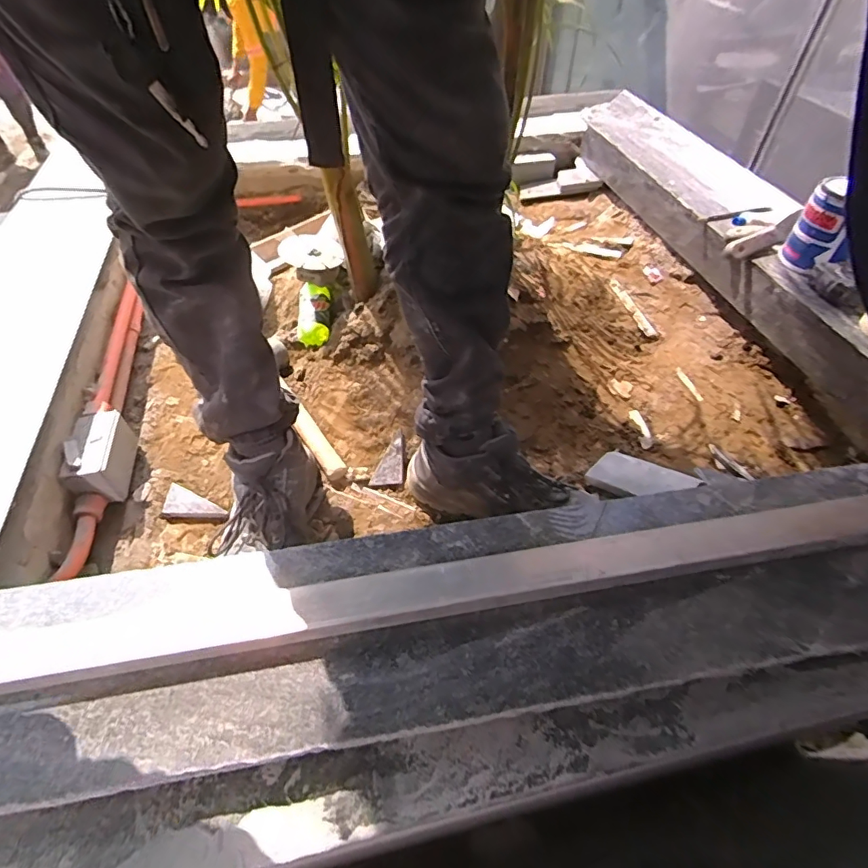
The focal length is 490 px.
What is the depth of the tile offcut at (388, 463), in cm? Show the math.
Edge pixels: (401, 431), (370, 487)
True size ≈ 10.0 cm
Size in pixels = √((401 - 370)² + (487 - 431)²) = 64 px
Distance from the camera = focal length · true size / size in pixels = 490 · 10.0 / 64 = 76.6 cm
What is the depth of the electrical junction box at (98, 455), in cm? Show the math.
Edge pixels: (111, 410), (111, 502)
True size ≈ 13.7 cm
Size in pixels = 502 - 410 = 92 px
Distance from the camera = focal length · true size / size in pixels = 490 · 13.7 / 92 = 73.0 cm
